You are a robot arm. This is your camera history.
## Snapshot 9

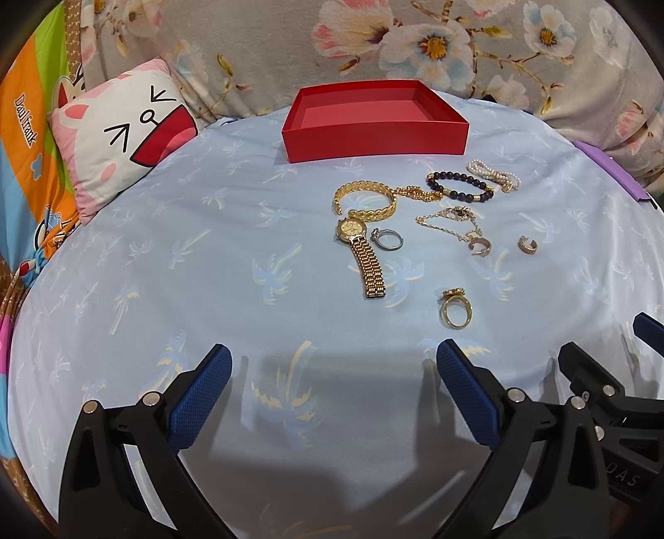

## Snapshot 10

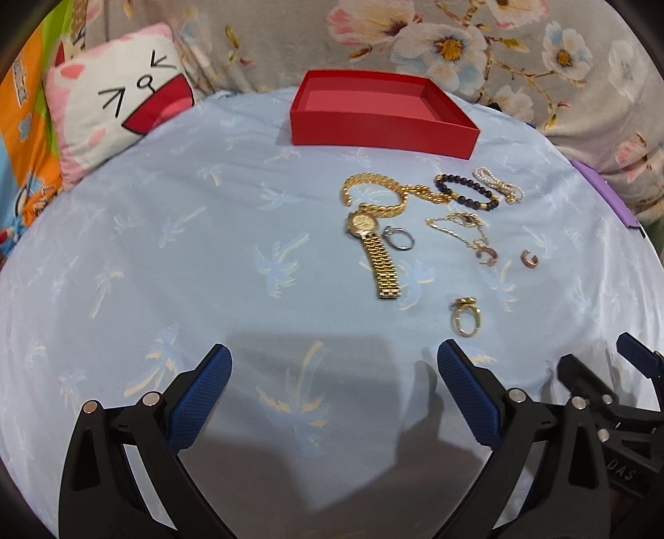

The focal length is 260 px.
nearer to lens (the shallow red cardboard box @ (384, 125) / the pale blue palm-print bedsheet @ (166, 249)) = the pale blue palm-print bedsheet
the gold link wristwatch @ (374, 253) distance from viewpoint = 17.1 cm
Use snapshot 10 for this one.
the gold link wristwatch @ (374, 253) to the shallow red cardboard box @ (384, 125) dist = 18.9 cm
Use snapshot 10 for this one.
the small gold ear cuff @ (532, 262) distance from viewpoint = 17.4 cm
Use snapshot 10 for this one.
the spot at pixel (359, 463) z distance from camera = 9.2 cm
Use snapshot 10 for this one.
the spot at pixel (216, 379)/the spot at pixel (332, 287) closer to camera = the spot at pixel (216, 379)
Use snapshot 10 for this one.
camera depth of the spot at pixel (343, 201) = 21.3 cm
